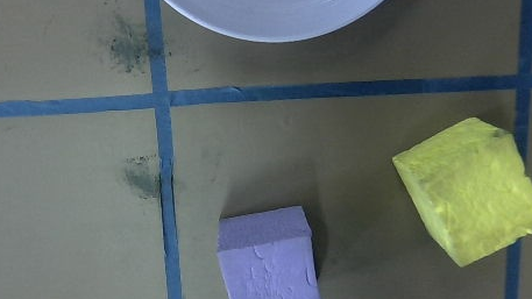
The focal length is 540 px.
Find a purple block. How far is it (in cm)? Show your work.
Location: (264, 248)
Opposite edges: (225, 282), (313, 267)
Span in the image = √((313 − 225)² + (282 − 267)²) = 89 px
True span ≈ 5.3 cm
Distance = focal length × true span ÷ span in the image = 540 × 5.3 ÷ 89 = 32.2 cm
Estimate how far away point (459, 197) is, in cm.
31.1
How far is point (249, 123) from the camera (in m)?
0.36
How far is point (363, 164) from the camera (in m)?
0.37
